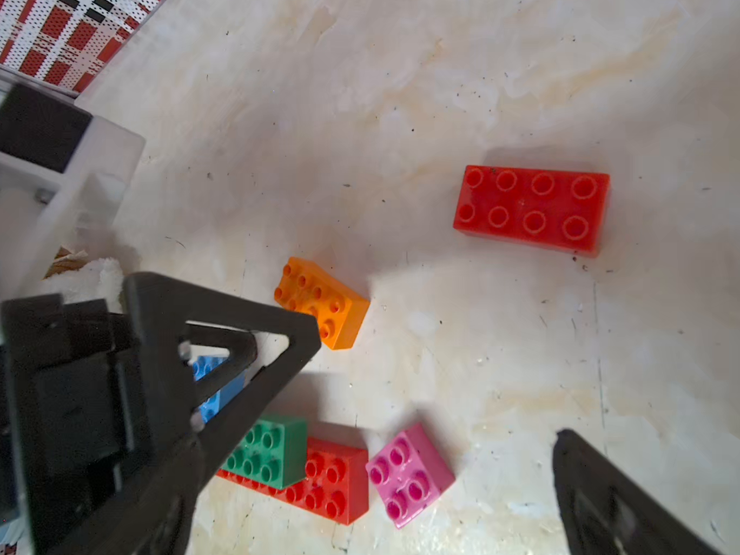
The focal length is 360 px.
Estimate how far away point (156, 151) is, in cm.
45.0
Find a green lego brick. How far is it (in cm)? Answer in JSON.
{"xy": [266, 459], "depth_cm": 21.7}
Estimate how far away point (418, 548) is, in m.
0.196
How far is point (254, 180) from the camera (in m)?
0.327
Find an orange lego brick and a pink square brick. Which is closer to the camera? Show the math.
Orange lego brick: at (309, 292), depth ≈ 24.3 cm
Pink square brick: at (410, 477), depth ≈ 18.4 cm
Compare the depths: 18.4 < 24.3
Answer: pink square brick
